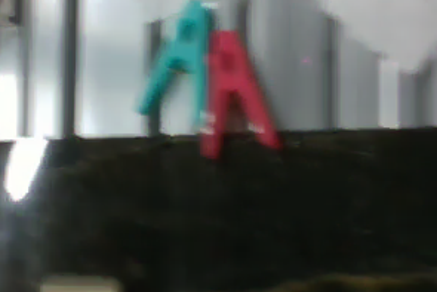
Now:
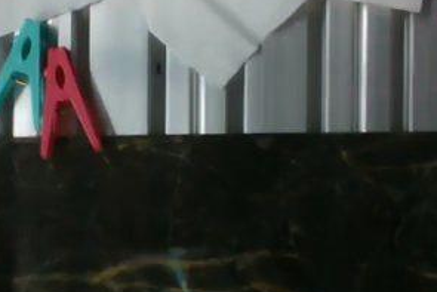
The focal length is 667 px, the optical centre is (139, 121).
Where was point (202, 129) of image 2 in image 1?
[384, 124]
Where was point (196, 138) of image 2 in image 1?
[384, 133]
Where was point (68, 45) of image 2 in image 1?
[231, 30]
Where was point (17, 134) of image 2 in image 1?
[173, 131]
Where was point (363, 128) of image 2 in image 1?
out of view
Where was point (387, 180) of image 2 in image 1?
out of view
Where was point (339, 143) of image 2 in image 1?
out of view
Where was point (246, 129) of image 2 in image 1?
out of view
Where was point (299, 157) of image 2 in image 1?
out of view
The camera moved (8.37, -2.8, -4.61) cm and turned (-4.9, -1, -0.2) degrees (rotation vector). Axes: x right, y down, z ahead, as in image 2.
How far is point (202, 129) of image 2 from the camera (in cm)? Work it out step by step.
Match in image 1: (384, 124)
Lens distortion: small
Corrected for the turn = (384, 124) rotated by (4.9, 1, 0.2) degrees = (398, 68)
Parallax in x = 398 - 202 = 196 px
Pixels from centre = 398 - 139 = 259 px
Depth = (focal length * move right - pixels from centre * move ahead) / parallax = (667 * 8.37 - 259 * (-4.61)) / 196 = (5582.79 - (-1193.99)) / 196 = 6776.78 / 196 = 34.6 cm
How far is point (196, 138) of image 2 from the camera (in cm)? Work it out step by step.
Match in image 1: (384, 133)
Lens distortion: small
Corrected for the turn = (384, 133) rotated by (4.9, 1, 0.2) degrees = (398, 77)
Parallax in x = 398 - 196 = 202 px
Pixels from centre = 398 - 139 = 259 px
Depth = (focal length * move right - pixels from centre * move ahead) / parallax = (667 * 8.37 - 259 * (-4.61)) / 202 = (5582.79 - (-1193.99)) / 202 = 6776.78 / 202 = 33.5 cm
